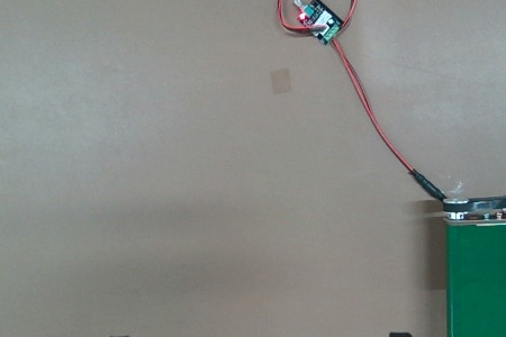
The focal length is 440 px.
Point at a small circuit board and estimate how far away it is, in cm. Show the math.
Location: (315, 12)
Edges: (305, 4), (336, 35)
Span in pixels = √((336 − 305)² + (35 − 4)²) = 44 px
True span ≈ 5.4 cm
Depth = focal length × true span / span in pixels = 440 × 5.4 / 44 = 54.0 cm
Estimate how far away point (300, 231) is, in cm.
56.9
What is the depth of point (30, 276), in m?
0.60
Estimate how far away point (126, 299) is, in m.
0.60
